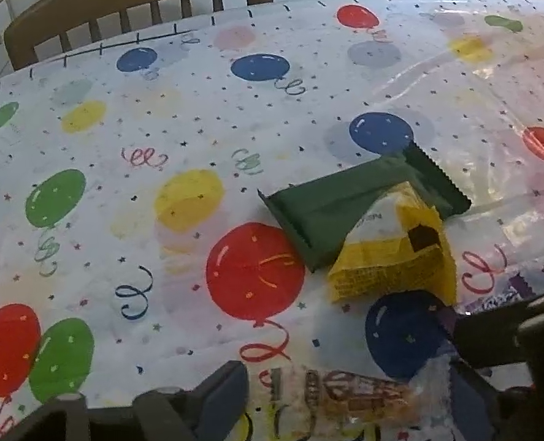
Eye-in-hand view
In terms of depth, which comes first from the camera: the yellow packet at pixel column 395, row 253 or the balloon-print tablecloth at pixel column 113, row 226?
yellow packet

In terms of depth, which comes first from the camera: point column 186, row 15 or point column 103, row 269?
point column 103, row 269

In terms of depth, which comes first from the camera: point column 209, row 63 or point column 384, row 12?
point column 209, row 63

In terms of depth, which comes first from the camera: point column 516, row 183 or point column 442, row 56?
point column 516, row 183

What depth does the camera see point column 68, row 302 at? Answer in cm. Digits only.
19.5

